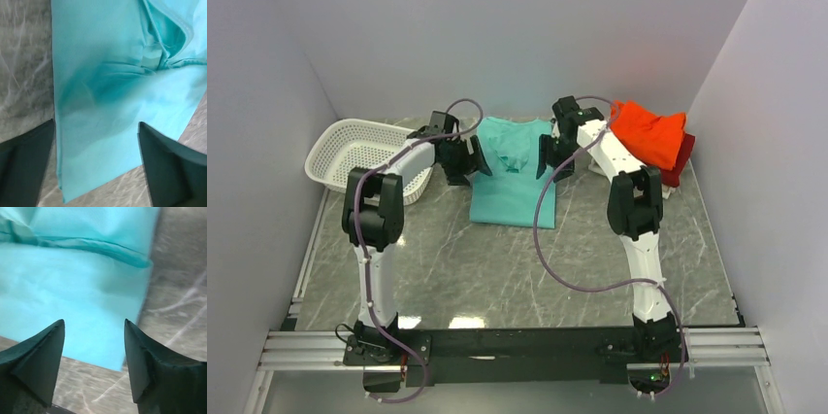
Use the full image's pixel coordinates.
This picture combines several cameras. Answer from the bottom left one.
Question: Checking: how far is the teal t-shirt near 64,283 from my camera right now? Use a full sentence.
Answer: In this image, the depth of the teal t-shirt near 64,283 is roughly 0.183 m.

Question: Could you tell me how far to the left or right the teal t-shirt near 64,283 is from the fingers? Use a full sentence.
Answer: The left/right displacement of the teal t-shirt near 64,283 relative to the tool tip is 0.031 m left.

